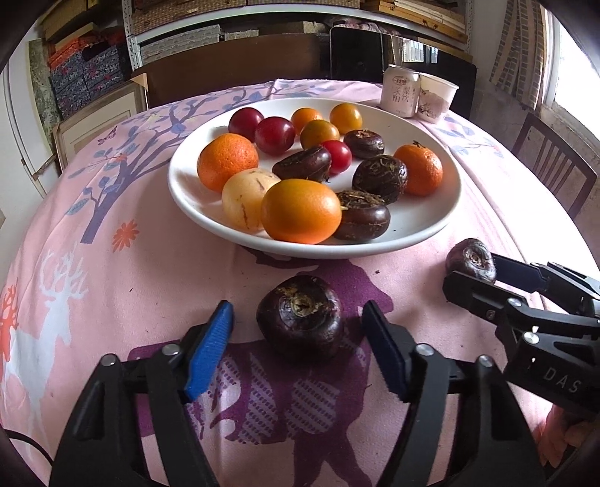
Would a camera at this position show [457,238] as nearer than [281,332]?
No

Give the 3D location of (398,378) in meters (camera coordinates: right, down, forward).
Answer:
(0.035, 0.046, 0.065)

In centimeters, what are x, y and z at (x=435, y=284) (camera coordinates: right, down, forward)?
(9.2, 2.5, 13.1)

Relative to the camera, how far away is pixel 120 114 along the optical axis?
2.305ft

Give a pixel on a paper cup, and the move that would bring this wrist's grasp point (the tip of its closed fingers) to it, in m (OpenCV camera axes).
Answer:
[437,97], offset (0.231, -0.280, 0.138)

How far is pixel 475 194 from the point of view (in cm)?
19.0

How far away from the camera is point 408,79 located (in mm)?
262

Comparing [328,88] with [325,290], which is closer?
[325,290]

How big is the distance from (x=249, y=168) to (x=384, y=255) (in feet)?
0.362

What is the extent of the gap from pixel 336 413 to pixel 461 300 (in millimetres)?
90

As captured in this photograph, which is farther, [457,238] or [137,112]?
[137,112]

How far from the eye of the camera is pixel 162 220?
167mm

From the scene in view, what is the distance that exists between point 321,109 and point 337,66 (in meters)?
0.840

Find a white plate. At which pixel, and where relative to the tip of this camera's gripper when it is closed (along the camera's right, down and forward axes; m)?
[423, 229], offset (0.070, -0.044, -0.017)

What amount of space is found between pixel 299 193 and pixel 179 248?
100mm

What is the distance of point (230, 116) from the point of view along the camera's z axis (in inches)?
8.98

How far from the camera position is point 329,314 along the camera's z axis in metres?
0.102

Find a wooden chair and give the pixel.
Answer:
(553,165)

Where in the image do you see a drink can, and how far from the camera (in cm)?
(399, 94), 28.5 cm

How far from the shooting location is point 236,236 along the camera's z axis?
0.109 metres

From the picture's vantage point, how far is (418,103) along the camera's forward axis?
1.013ft
